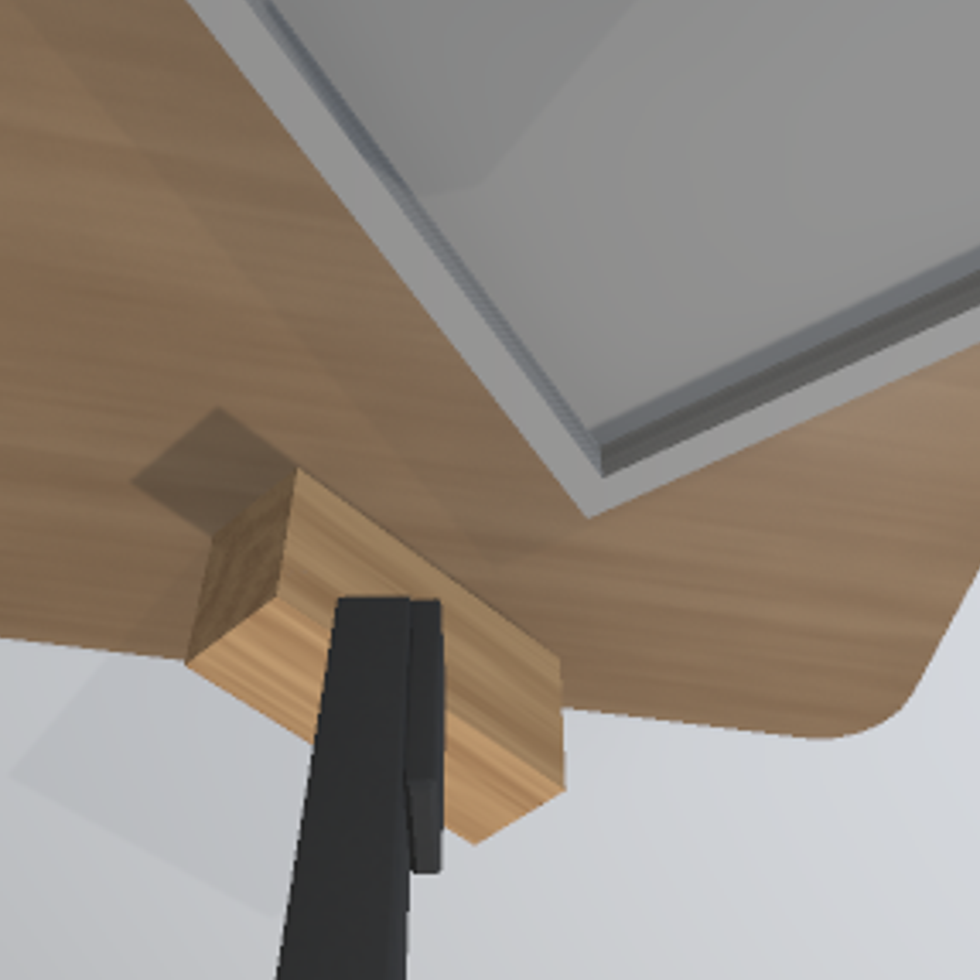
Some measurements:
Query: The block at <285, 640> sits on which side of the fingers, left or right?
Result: Left
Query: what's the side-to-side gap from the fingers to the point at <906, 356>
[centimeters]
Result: 3.6 cm to the right
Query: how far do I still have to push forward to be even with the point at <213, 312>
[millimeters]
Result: Approx. 117 mm
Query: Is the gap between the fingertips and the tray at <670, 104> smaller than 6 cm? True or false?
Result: False
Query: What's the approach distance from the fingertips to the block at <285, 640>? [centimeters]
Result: Approx. 8.6 cm
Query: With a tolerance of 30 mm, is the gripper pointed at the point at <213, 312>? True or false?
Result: False
